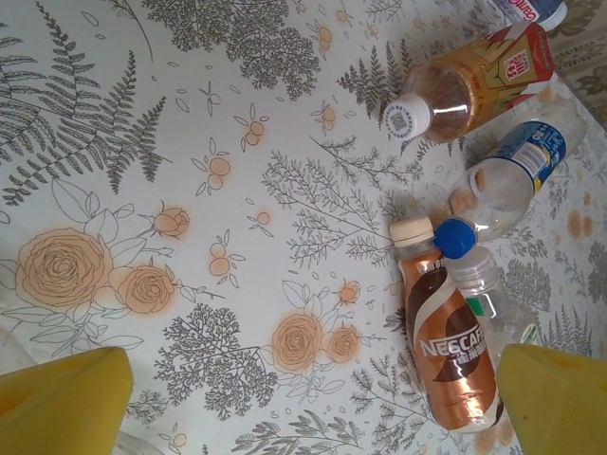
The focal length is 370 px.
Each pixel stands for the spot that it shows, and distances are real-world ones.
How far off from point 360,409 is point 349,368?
0.121 ft

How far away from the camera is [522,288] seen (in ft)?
1.373

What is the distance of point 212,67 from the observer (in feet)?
0.742

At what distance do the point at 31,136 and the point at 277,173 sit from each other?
0.135 m

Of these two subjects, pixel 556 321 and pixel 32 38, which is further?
pixel 556 321

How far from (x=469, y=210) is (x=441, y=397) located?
5.88 inches

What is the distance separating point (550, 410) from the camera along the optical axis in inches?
2.99

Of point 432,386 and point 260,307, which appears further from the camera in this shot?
point 432,386

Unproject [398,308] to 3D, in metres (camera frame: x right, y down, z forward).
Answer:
(0.077, 0.068, 0.310)

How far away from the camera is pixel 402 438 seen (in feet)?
1.018

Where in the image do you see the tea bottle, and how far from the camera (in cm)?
(469,90), 26.4 cm

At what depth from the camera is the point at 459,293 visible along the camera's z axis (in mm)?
281

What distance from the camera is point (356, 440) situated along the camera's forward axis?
28.2 cm

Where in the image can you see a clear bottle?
[488, 303]

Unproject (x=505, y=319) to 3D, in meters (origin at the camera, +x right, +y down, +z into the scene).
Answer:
(0.166, 0.076, 0.305)

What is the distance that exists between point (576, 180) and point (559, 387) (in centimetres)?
54.2

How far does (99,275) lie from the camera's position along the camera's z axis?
19.1 centimetres

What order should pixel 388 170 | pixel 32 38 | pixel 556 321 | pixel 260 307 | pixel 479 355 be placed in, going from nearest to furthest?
pixel 32 38 → pixel 260 307 → pixel 479 355 → pixel 388 170 → pixel 556 321

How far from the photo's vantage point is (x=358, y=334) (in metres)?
0.286
